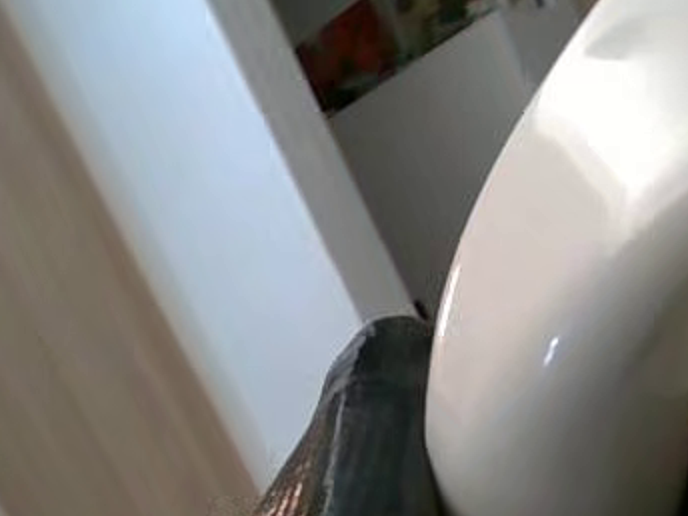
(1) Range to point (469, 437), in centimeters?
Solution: 6.1 cm, roughly.
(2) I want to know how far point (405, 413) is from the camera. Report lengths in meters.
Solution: Maybe 0.069 m.
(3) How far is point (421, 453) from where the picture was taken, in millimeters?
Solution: The camera is 66 mm from point (421, 453).
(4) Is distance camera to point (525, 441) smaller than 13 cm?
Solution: Yes.
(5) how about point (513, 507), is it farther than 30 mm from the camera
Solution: Yes.
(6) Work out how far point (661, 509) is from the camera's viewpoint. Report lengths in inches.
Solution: Approximately 2.4 in.
